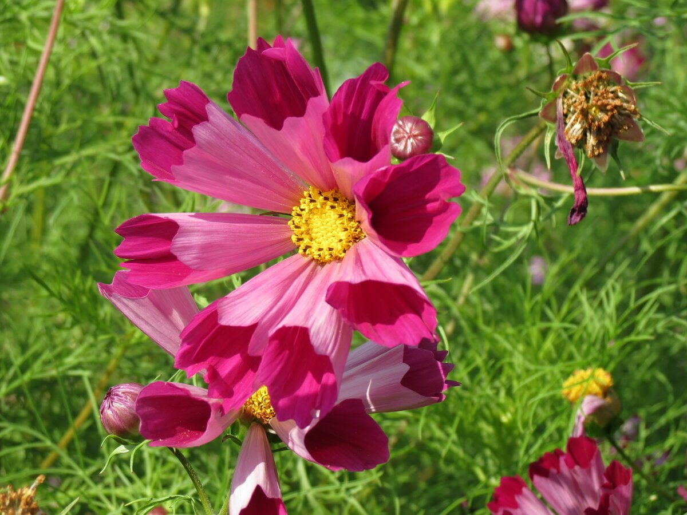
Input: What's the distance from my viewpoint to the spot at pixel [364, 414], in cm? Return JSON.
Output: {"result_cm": 21.9}
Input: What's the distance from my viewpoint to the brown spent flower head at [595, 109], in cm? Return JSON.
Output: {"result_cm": 24.4}
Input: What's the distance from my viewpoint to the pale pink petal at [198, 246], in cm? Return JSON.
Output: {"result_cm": 22.3}
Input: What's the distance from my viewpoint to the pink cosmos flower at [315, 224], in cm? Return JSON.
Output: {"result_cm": 22.9}
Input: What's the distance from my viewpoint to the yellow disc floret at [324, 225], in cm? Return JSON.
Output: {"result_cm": 22.8}
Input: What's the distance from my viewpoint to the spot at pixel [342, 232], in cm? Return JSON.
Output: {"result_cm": 22.7}
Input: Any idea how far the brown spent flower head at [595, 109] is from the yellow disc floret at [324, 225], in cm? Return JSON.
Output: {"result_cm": 6.3}
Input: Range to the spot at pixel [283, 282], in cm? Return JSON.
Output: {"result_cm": 22.7}
